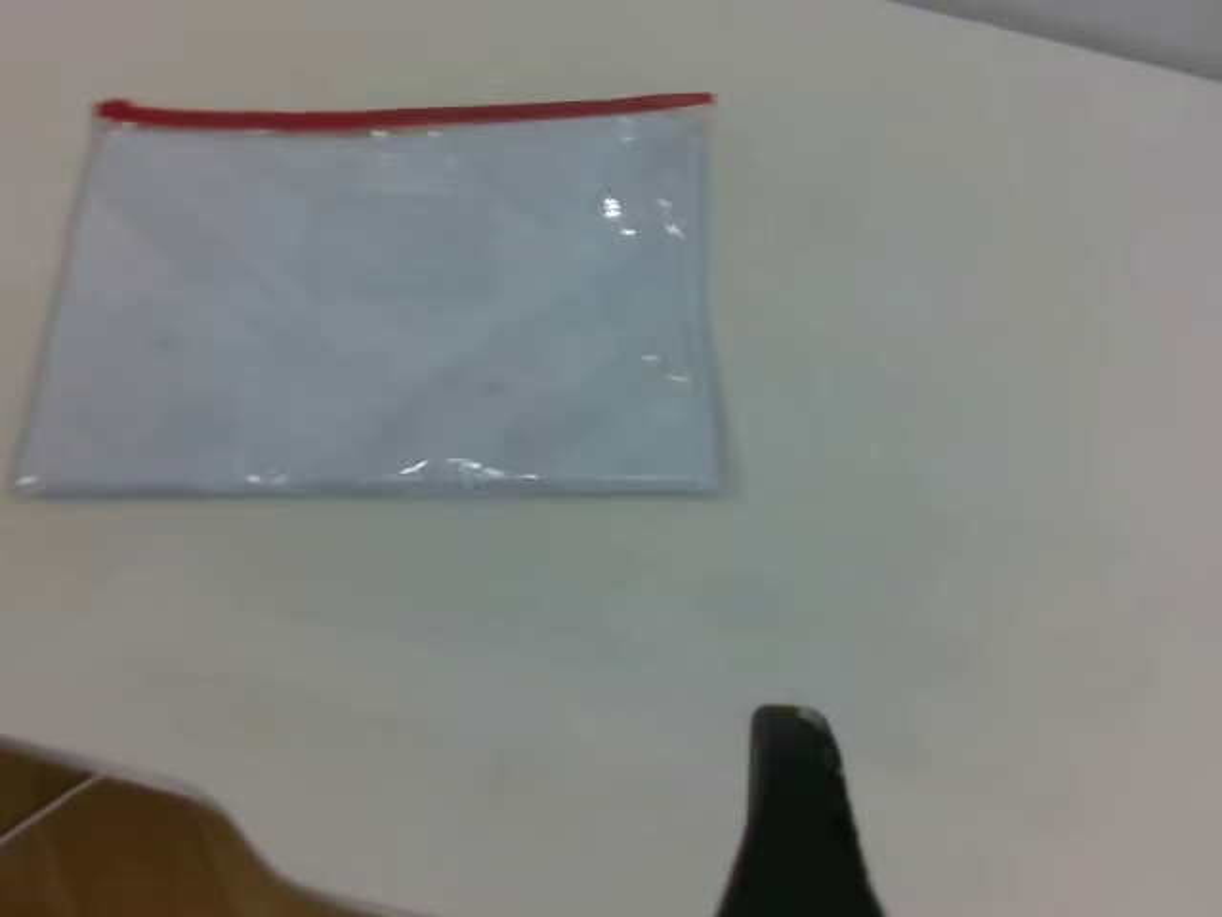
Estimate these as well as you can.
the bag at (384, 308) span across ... 0.31 meters
